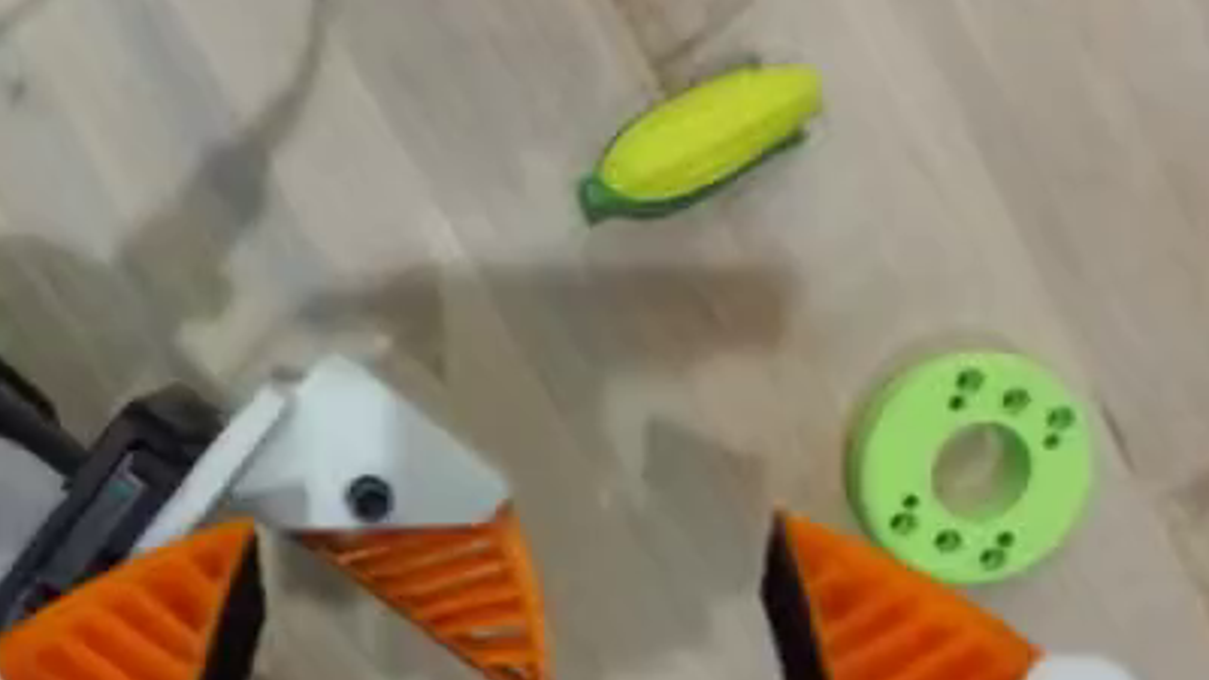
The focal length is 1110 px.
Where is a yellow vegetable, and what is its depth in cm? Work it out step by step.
Pixel: (705, 134)
Opposite edges: (582, 206), (818, 71)
Span in the image = sqrt((818 - 582)^2 + (206 - 71)^2) = 272 px
Actual span: about 9.4 cm
Distance = focal length * actual span / span in the image = 1110 * 9.4 / 272 = 38.4 cm
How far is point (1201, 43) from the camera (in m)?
0.41
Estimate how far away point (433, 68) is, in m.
0.40
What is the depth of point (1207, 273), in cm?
42.1
